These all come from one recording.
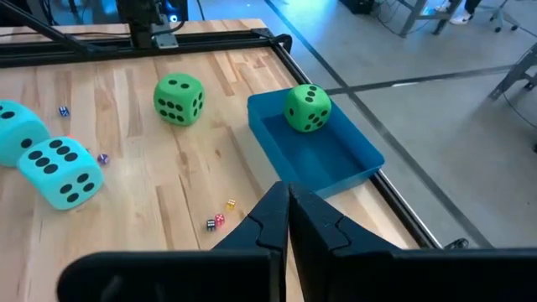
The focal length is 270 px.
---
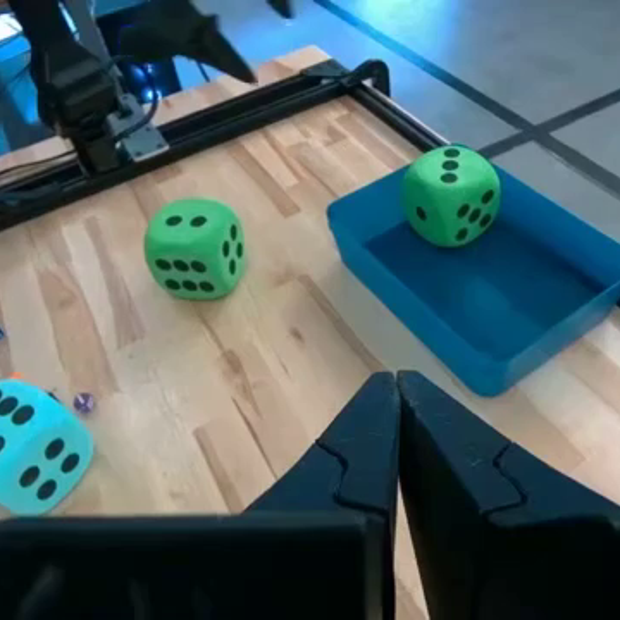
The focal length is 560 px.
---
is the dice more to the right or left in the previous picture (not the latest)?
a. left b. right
a
